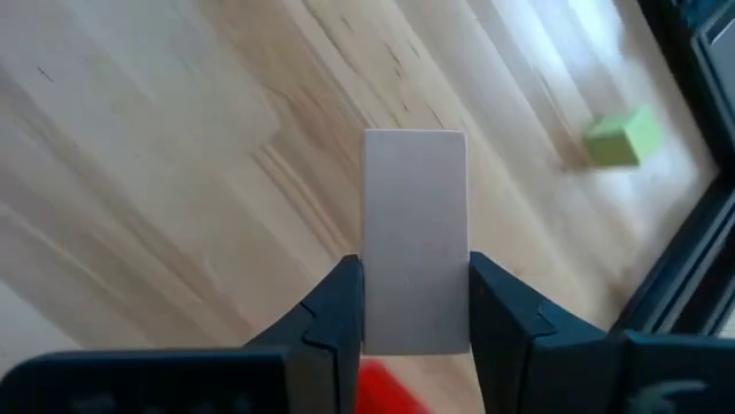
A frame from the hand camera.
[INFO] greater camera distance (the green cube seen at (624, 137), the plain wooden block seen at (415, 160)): green cube
